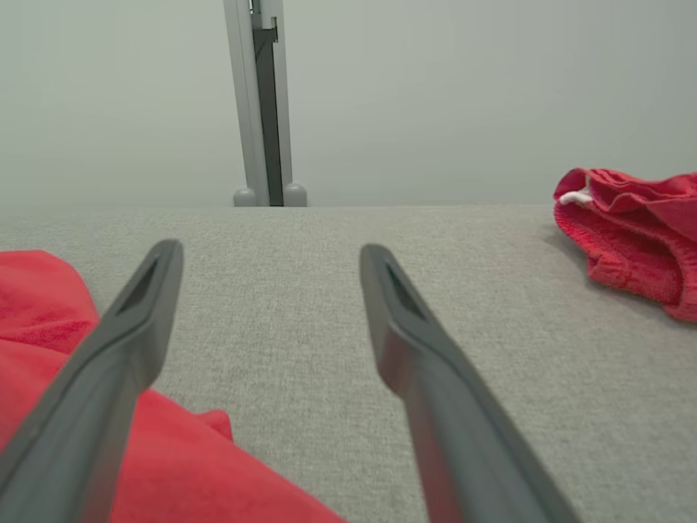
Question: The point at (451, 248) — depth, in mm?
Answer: 343 mm.

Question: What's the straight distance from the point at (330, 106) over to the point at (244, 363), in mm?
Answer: 541 mm.

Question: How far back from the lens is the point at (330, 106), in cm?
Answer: 68.4 cm.

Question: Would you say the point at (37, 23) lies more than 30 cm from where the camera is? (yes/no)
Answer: Yes.

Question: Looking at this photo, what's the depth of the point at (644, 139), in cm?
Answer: 72.5 cm.

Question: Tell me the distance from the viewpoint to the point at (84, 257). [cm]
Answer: 32.4 cm.

